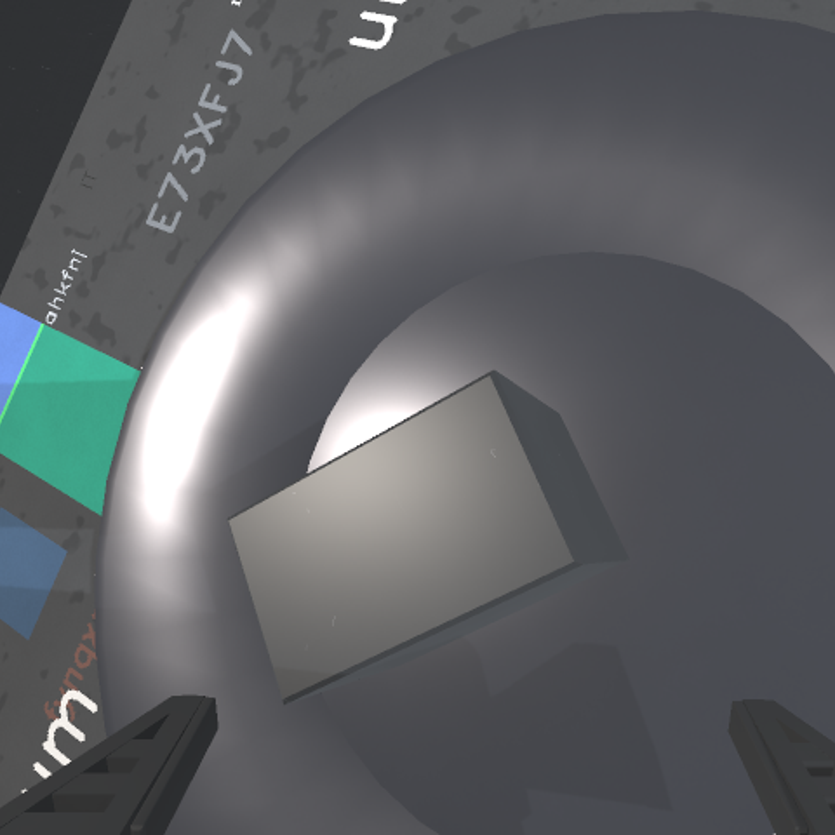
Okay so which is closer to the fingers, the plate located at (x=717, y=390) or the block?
That's the block.
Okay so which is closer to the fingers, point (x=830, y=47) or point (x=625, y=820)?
That's point (x=625, y=820).
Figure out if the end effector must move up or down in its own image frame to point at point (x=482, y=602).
The answer is up.
